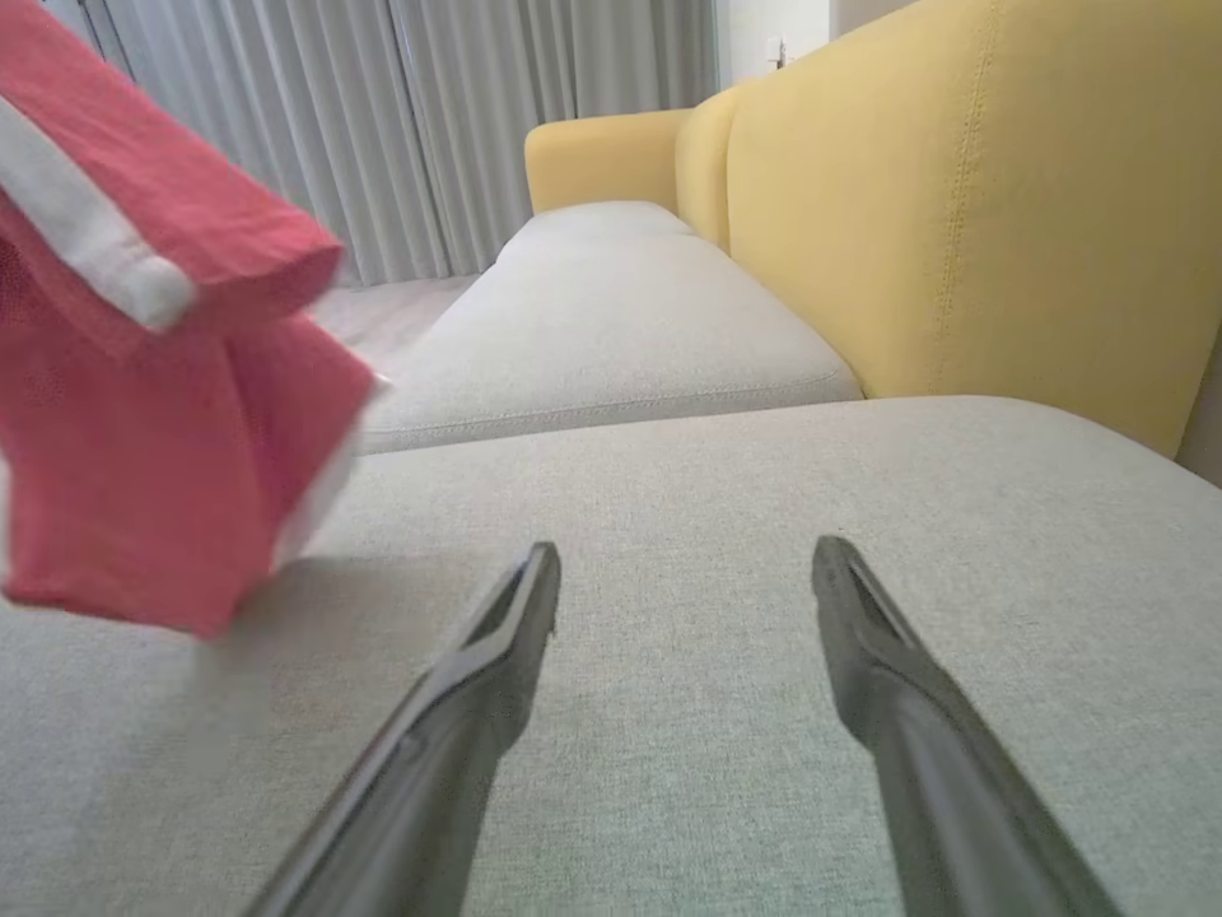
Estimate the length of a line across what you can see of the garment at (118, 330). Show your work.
Physical span ≈ 17.4 cm
Opposite edges: (118, 74), (118, 618)
Span in pixels = 618 - 74 = 544 px
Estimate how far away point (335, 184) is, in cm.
326.6
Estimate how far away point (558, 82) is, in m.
3.172
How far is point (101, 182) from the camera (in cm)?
15.9
